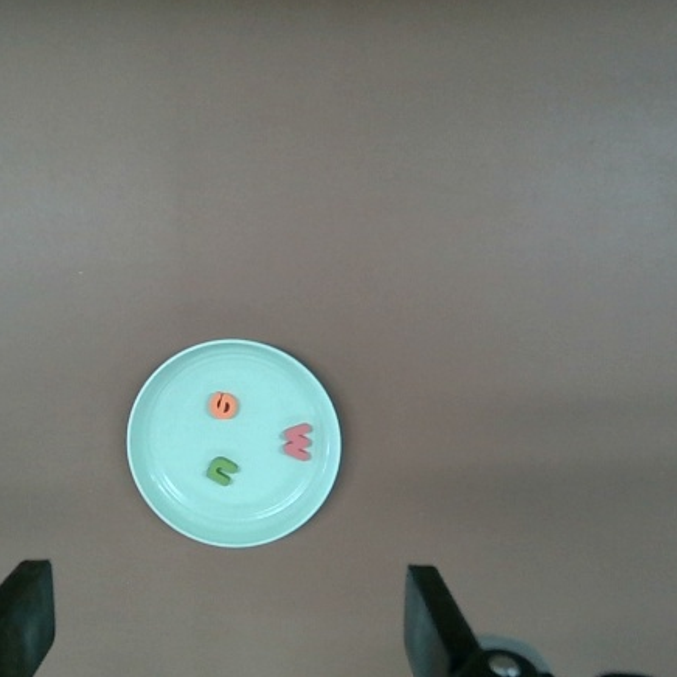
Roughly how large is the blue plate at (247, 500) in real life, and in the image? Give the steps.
Real size ≈ 19.9 cm
Edge pixels: (128, 443), (340, 443)
Size in the image = 340 - 128 = 212 px
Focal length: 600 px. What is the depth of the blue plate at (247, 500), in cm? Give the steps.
Distance from the camera = focal length * real size / size in the image = 600 * 19.9 / 212 = 56.3 cm
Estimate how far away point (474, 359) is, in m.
0.561
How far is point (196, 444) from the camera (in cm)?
57.8
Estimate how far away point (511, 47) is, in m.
0.523
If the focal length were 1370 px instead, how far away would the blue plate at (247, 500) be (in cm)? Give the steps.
Distance from the camera = focal length * real size / size in the image = 1370 * 19.9 / 212 = 128.6 cm
